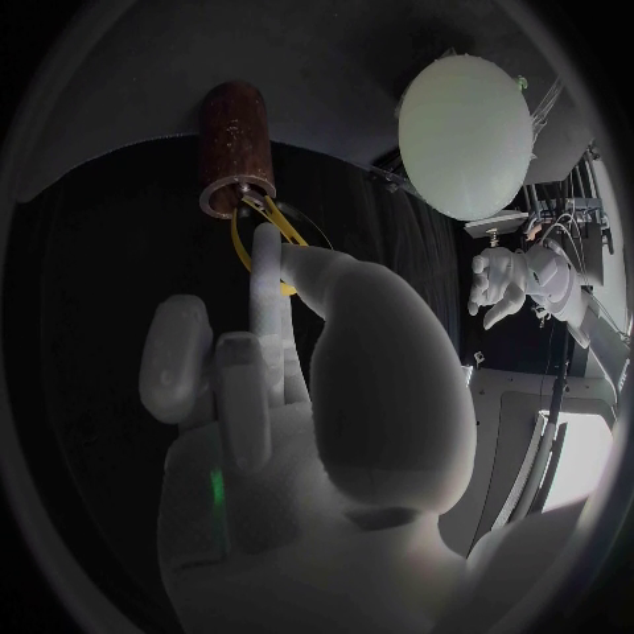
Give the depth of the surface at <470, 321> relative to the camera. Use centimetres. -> 188.8 centimetres
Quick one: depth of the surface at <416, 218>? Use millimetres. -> 1098 millimetres
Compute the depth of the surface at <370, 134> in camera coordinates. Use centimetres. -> 22.8 centimetres
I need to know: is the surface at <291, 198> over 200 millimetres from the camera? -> yep
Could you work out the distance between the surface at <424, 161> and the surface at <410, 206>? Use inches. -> 46.3 inches
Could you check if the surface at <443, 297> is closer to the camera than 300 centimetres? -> yep
